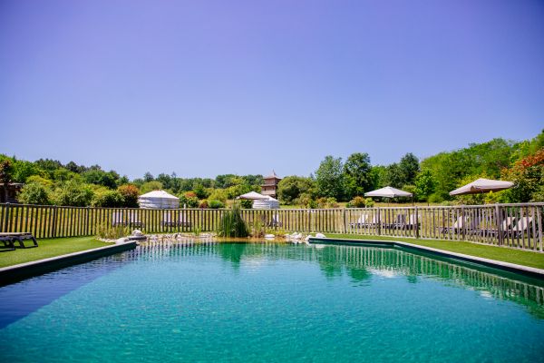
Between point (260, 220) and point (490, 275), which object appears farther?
point (260, 220)

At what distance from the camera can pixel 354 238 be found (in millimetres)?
11117

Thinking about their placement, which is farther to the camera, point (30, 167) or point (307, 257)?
point (30, 167)

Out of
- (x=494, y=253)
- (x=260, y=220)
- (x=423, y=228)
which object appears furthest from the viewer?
(x=260, y=220)

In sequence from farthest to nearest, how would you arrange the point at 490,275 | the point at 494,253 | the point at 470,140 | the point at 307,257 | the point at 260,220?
the point at 470,140 > the point at 260,220 > the point at 307,257 > the point at 494,253 > the point at 490,275

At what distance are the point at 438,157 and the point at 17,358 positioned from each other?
58840mm

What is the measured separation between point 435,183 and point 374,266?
4024cm

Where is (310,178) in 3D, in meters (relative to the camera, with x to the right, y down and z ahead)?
(6.57, -0.54, 55.44)

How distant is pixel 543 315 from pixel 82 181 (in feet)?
173

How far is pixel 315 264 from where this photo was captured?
694cm

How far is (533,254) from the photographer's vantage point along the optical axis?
250 inches

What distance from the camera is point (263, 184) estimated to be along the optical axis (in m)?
66.0

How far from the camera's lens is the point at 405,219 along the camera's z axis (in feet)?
36.2

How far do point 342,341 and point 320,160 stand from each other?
47.9m

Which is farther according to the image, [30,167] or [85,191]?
[30,167]

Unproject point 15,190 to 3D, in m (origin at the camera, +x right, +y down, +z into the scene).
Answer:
(-21.04, 0.71, 26.73)

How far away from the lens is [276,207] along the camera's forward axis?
20531mm

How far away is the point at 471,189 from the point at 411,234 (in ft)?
10.6

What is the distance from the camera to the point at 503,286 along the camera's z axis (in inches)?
190

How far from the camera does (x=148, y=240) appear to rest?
11.1 meters

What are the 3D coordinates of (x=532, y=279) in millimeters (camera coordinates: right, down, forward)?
(3752, 1416, 4684)

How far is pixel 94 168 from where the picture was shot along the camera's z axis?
72000mm

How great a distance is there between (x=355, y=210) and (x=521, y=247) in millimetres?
5874
